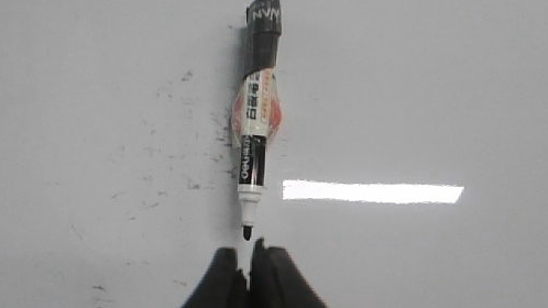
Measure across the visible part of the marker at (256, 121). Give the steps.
Physical span ~ 12.0 cm
Edges: (256, 0), (256, 209)
Apparent span = 209 - 0 = 209 px
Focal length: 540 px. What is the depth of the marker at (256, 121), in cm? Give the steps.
Depth = focal length * physical span / apparent span = 540 * 12.0 / 209 = 31.0 cm
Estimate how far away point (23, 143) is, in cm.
32.6
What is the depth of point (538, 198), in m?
0.33
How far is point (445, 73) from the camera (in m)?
0.33
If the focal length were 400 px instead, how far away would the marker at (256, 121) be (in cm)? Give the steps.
Depth = focal length * physical span / apparent span = 400 * 12.0 / 209 = 23.0 cm
